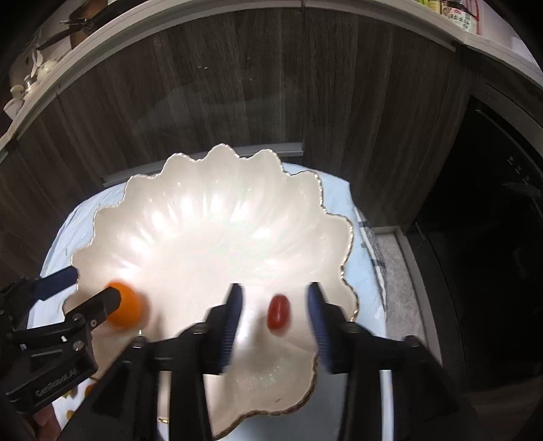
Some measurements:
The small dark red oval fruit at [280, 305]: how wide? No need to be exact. About 0.02m, judging by the image.
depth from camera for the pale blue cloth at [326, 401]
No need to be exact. Somewhere near 0.13m.
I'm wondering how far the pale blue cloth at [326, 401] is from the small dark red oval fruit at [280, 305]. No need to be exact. The distance is about 0.10m.
